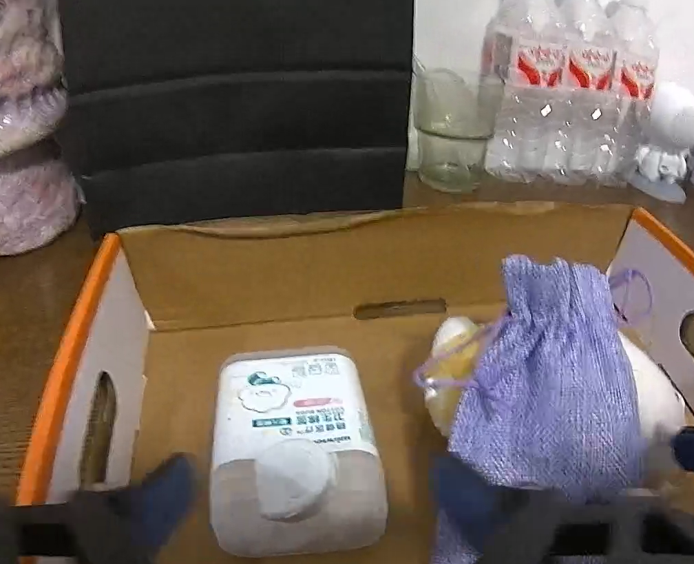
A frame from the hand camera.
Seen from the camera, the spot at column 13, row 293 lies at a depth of 33.5 centimeters.
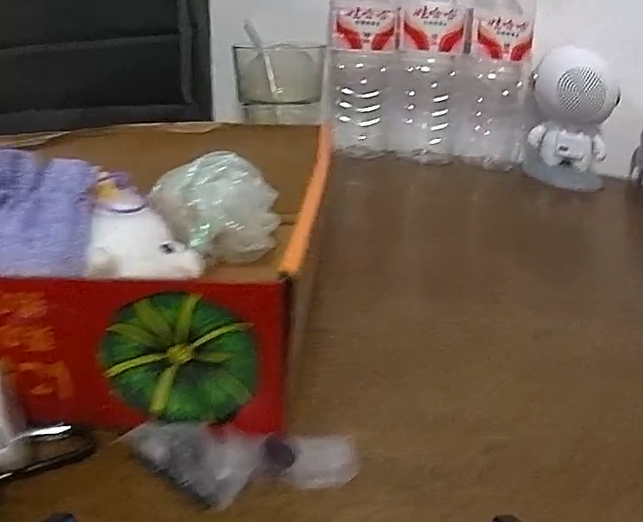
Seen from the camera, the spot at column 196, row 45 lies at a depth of 56.0 centimeters.
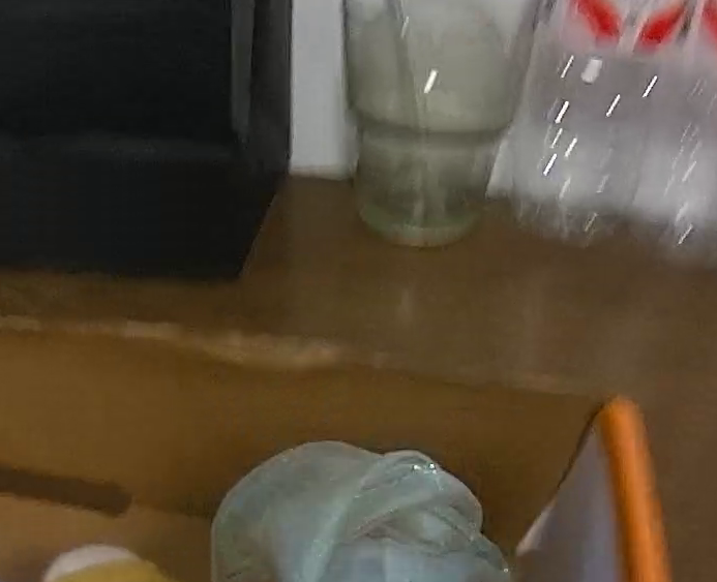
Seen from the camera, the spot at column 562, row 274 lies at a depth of 35.1 centimeters.
